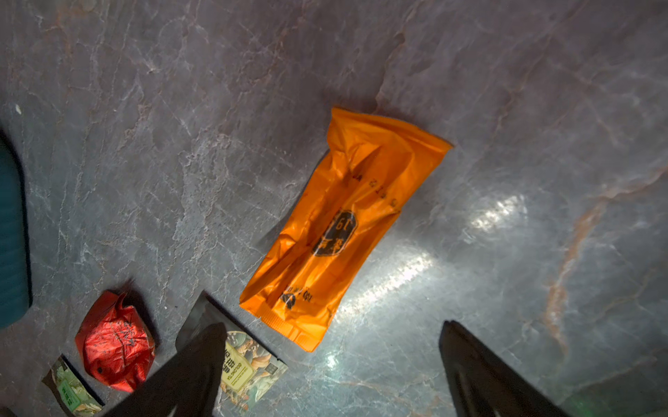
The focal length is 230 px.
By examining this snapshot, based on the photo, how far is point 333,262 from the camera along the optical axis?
4.68 inches

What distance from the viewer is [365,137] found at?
10.8 centimetres

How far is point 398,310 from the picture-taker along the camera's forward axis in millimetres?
151

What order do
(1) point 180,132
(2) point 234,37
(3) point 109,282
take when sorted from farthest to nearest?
(3) point 109,282
(1) point 180,132
(2) point 234,37

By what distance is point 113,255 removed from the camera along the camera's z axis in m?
0.214

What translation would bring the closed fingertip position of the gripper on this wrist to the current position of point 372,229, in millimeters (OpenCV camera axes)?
(20, -39, 17)

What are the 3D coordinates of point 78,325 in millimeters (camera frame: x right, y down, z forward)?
(-280, 126, 261)

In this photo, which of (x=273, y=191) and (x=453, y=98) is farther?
(x=273, y=191)

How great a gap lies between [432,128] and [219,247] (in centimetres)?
16.3

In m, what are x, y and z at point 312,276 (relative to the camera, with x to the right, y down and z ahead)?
(-0.009, 0.035, 0.124)

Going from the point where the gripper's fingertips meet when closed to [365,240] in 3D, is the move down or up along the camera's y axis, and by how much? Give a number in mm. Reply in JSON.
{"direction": "up", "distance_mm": 34}

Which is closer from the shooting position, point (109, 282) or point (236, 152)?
point (236, 152)

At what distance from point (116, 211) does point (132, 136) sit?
0.221 feet

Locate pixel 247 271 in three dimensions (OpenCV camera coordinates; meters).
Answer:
(-0.062, 0.047, 0.177)

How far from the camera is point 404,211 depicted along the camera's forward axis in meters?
0.135

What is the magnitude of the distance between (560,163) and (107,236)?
12.86 inches

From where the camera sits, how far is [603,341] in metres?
0.123

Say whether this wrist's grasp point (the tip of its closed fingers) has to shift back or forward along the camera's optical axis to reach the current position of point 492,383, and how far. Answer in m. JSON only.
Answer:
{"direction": "back", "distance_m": 0.029}

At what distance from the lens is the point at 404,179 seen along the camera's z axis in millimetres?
101

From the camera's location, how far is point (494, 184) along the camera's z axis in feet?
0.390

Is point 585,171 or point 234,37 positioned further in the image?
point 234,37

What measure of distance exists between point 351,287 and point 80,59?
0.810ft

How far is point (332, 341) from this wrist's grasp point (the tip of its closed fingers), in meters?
0.088

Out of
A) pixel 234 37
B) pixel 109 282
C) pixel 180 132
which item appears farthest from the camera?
pixel 109 282

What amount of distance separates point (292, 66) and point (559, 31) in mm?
123

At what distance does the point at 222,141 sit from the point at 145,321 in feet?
0.631

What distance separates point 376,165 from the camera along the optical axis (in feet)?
0.352
